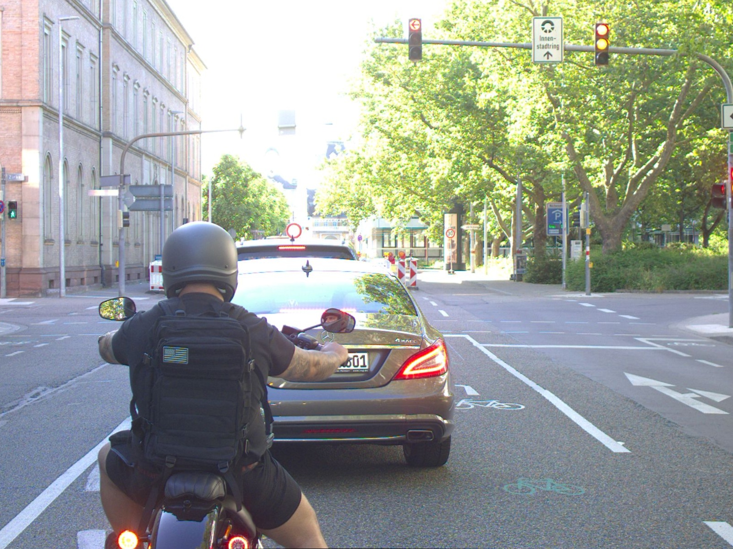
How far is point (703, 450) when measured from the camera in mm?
11912

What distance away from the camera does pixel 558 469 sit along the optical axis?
10.9 metres

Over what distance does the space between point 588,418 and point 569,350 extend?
32.6ft

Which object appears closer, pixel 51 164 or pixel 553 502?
pixel 553 502

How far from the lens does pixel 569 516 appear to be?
29.6 ft

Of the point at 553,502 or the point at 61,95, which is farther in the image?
the point at 61,95

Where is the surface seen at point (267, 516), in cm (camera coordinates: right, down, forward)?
(-32, 78, 511)

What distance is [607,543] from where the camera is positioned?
8215mm

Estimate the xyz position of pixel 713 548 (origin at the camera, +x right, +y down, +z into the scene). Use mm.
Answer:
(1800, 1413, 8160)

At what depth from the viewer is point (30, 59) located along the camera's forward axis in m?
48.2

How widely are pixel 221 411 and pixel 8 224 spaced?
149 ft

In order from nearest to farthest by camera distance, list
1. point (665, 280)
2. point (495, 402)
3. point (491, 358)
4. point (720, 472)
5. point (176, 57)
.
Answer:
point (720, 472)
point (495, 402)
point (491, 358)
point (665, 280)
point (176, 57)

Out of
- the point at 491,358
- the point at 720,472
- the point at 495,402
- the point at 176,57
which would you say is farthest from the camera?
the point at 176,57

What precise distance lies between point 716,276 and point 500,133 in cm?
1908

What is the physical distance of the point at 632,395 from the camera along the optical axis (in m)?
16.7

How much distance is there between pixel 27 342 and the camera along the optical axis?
26458 mm

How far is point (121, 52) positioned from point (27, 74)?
41.5ft

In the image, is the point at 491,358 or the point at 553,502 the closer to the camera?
the point at 553,502

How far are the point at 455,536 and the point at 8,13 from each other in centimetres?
4257

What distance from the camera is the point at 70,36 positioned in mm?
51271

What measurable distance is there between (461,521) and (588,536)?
825mm

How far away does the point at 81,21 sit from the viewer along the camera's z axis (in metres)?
53.2

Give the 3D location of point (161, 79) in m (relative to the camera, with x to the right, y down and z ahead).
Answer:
(-9.47, -8.95, 72.24)
